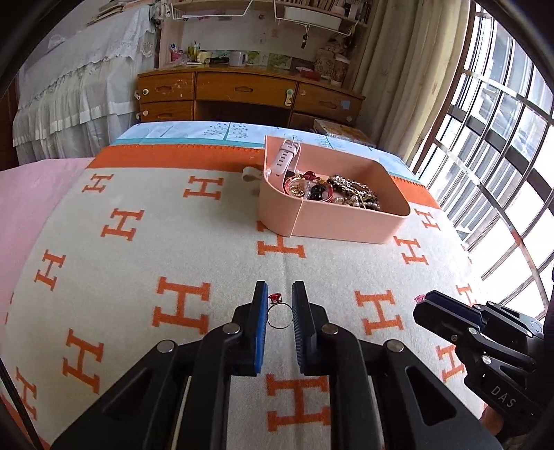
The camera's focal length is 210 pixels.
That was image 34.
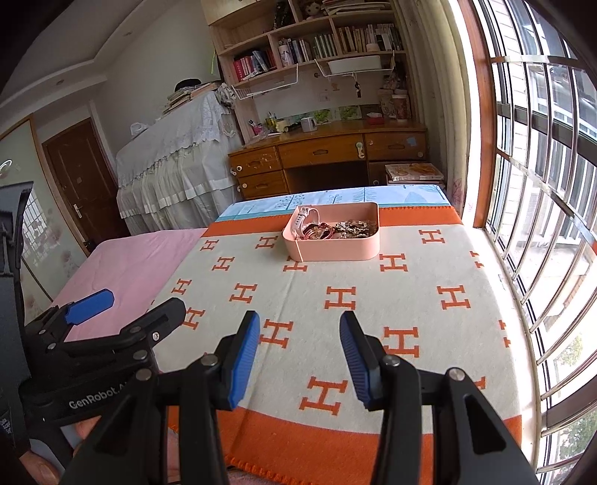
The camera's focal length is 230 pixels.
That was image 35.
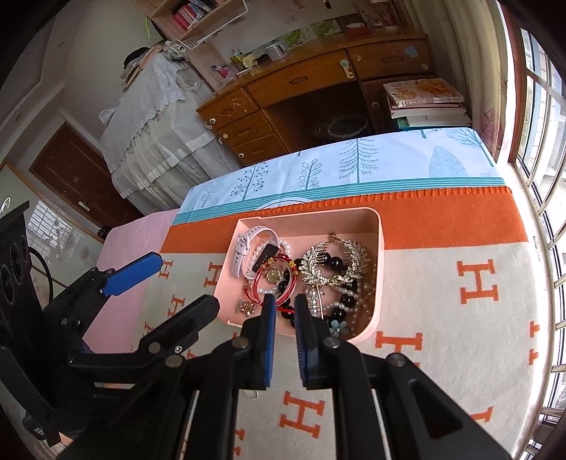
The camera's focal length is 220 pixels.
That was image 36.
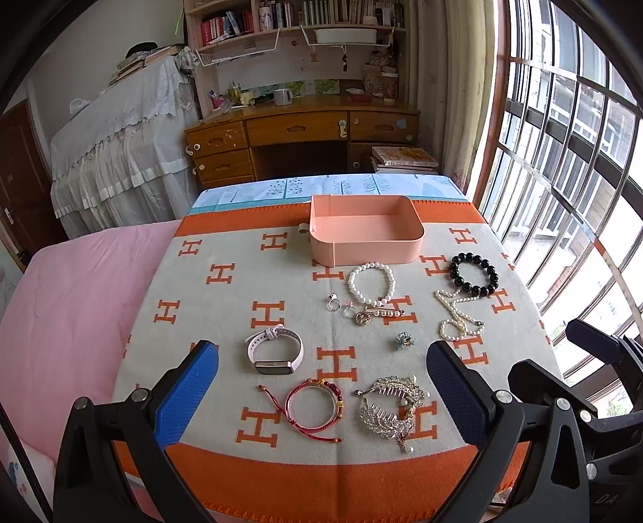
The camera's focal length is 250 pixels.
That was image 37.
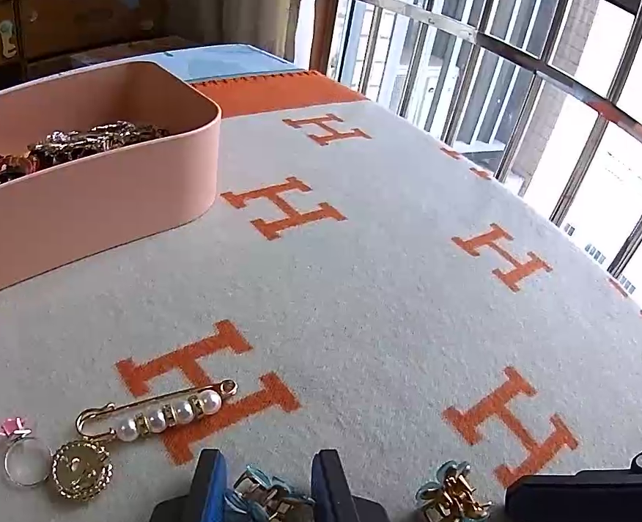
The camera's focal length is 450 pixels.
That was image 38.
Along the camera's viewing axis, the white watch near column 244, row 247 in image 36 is 23.9 cm out.
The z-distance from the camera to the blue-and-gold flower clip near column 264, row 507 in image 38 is 10.9 cm.
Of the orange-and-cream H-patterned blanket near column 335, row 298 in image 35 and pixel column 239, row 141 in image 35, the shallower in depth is the orange-and-cream H-patterned blanket near column 335, row 298 in image 35.
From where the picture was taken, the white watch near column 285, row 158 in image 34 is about 22.2 cm away.
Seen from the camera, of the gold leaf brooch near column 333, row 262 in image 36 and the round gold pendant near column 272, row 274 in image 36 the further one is the round gold pendant.
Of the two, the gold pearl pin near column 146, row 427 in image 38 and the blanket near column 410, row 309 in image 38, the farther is the blanket.
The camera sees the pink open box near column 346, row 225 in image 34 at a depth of 20.6 cm.
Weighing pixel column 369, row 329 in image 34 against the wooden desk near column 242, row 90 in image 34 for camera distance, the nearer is pixel column 369, row 329 in image 34.
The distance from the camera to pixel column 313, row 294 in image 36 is 20.8 cm.
